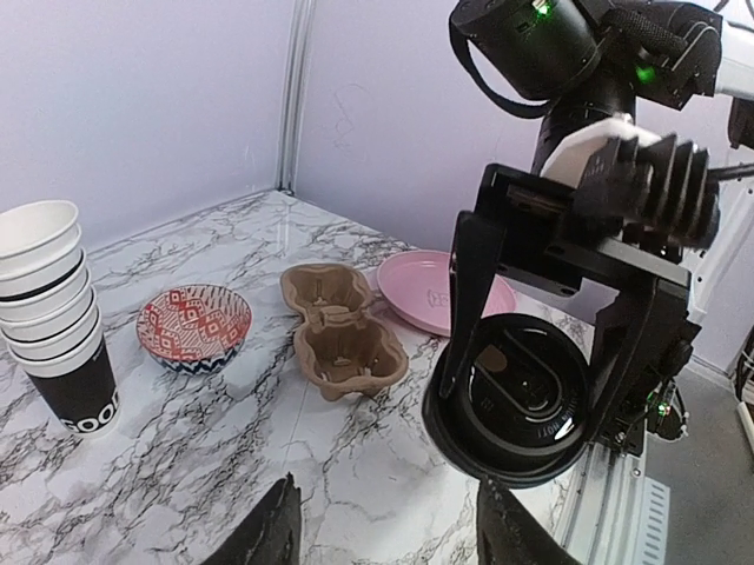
Distance from the jaw tips to the cup seen at (74, 381) along the approach axis?
Answer:
roughly 123 mm
Tell me if the patterned bowl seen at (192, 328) is further right than the fingers.
Answer:
no
Is the cup seen at (74, 381) sitting left or right of the fingertips?
Answer:
left
